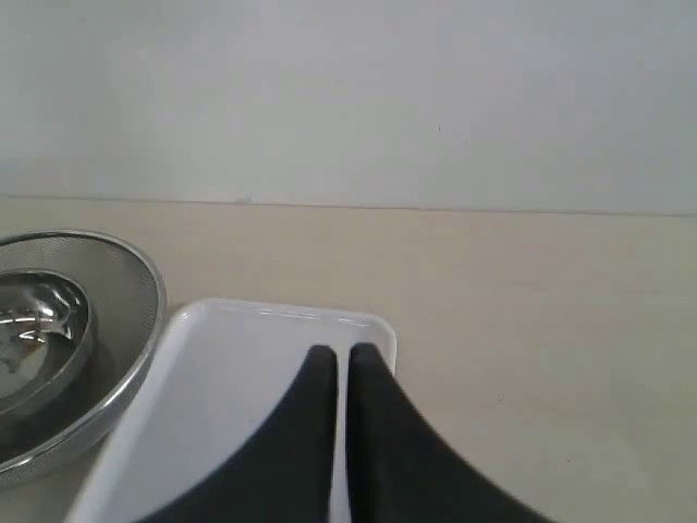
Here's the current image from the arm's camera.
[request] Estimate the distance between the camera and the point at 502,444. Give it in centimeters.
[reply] 39.1 centimetres
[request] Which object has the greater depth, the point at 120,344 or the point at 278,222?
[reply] The point at 278,222
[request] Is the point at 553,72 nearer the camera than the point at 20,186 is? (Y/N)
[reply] Y
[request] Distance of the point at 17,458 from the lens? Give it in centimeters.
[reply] 31.6 centimetres
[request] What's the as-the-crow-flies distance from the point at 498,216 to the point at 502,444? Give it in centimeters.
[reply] 28.3 centimetres
